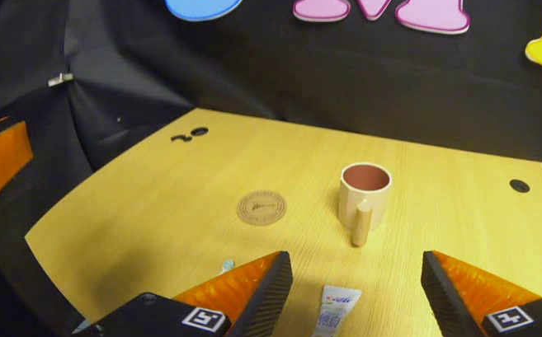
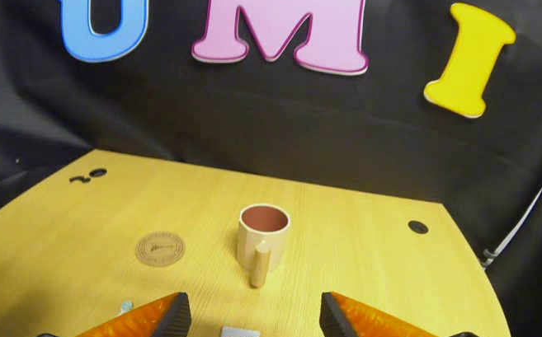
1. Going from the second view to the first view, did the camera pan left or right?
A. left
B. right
A
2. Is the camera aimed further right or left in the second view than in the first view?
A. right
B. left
A
